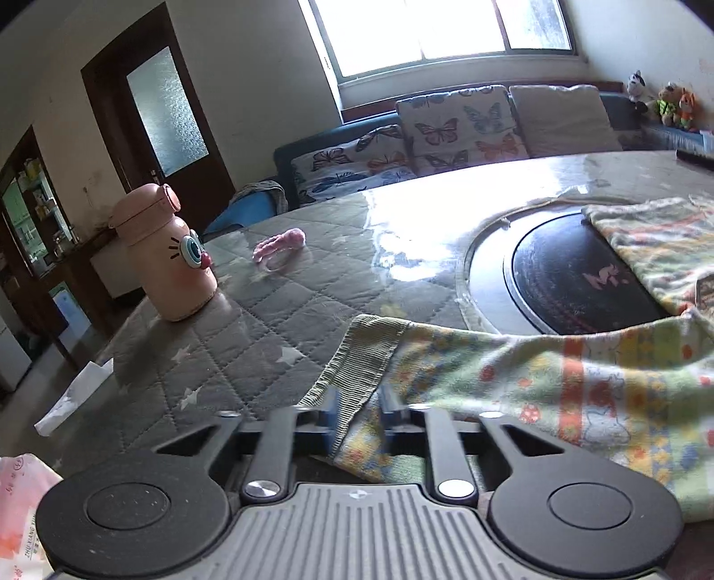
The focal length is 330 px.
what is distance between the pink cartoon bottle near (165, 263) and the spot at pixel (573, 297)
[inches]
14.5

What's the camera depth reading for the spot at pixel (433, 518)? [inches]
2.0

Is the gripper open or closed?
The gripper is open, with a gap between its fingertips.

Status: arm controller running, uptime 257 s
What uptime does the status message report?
257 s

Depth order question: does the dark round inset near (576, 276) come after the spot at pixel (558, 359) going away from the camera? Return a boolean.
true

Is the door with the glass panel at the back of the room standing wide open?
No, the door looks shut.

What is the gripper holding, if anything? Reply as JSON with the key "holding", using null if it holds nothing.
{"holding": null}

